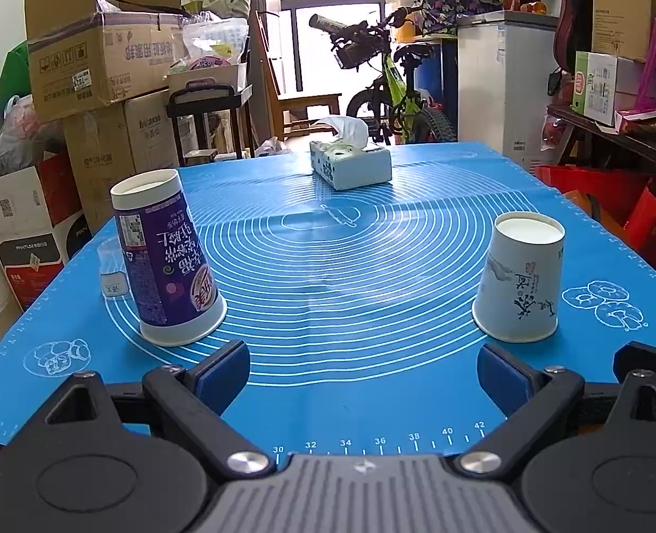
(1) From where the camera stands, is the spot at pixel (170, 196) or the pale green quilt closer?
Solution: Pale green quilt not found
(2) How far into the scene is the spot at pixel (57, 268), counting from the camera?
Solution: 983 mm
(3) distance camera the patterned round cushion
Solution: No patterned round cushion visible
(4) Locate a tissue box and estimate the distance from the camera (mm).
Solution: (350, 163), 535 mm
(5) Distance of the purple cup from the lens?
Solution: 264 mm
